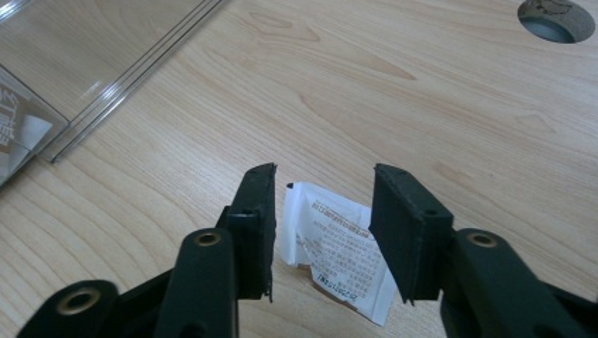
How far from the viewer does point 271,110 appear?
191 mm

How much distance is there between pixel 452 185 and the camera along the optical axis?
0.164 meters

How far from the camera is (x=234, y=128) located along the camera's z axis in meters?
0.186

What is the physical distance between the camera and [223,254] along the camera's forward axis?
0.212 ft

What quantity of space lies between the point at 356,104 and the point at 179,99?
11.3 centimetres

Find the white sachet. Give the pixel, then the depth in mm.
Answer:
[333,247], 145 mm

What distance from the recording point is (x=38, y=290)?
0.148 m

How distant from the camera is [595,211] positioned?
155mm

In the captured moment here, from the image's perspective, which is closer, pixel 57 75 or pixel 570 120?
pixel 570 120

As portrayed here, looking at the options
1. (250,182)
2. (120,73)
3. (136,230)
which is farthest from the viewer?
(120,73)

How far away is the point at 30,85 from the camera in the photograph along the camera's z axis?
0.209 meters

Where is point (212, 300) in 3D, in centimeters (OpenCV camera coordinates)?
(-1.5, 2.3, 5.3)

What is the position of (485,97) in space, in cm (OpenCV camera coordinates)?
(11.6, -4.4, 18.9)

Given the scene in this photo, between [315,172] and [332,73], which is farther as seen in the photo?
[332,73]

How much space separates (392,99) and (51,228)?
20.7cm

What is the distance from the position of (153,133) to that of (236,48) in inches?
3.27

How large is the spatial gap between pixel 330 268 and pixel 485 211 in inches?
3.40

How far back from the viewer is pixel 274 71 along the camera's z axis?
206mm
